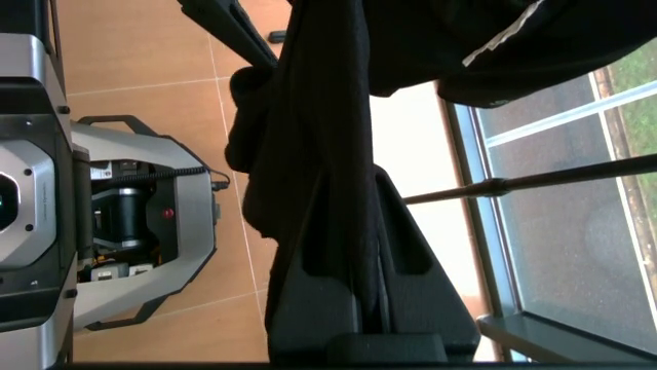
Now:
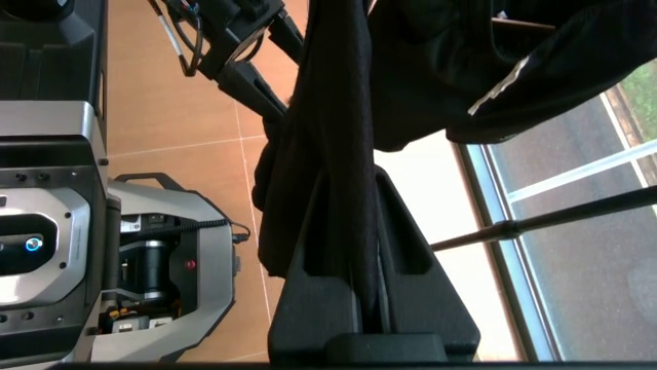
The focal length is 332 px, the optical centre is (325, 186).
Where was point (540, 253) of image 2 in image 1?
[512, 202]
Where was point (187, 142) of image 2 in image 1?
[156, 80]
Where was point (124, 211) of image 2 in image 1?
[93, 159]
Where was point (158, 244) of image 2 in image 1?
[132, 191]
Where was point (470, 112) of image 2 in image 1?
[465, 63]
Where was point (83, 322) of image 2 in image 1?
[60, 285]
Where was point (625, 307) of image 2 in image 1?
[582, 253]
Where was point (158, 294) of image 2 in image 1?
[136, 242]
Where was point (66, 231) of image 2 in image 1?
[28, 190]
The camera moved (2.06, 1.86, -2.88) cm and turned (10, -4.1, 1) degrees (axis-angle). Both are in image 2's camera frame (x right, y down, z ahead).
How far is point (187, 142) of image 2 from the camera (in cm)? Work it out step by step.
Same point in image 1: (156, 80)
Lens distortion: small
Without the rotation = (156, 80) rotated by (-10, 4.1, -1) degrees = (189, 146)
Disparity in y = 146 − 142 = 4 px, too small to triangulate
Estimated depth ≈ 126.4 cm
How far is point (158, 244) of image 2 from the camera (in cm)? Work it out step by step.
Same point in image 1: (132, 191)
Lens distortion: small
Without the rotation = (132, 191) rotated by (-10, 4.1, -1) degrees = (160, 252)
Disparity in y = 252 − 244 = 8 px, too small to triangulate
Estimated depth ≈ 98.8 cm
